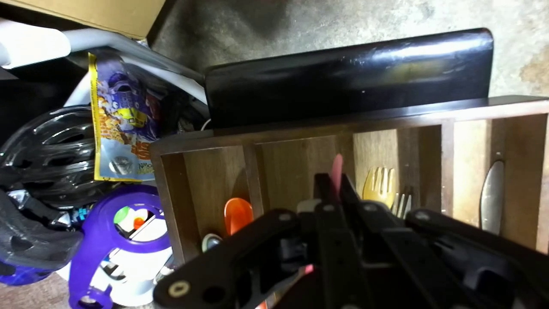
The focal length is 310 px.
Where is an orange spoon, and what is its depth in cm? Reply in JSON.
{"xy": [238, 214], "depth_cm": 26.8}
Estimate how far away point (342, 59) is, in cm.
25.0
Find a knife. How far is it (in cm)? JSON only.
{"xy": [493, 197], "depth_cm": 26.7}
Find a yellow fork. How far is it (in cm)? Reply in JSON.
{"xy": [379, 184], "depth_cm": 26.6}
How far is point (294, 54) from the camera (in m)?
0.255
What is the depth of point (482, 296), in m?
0.076
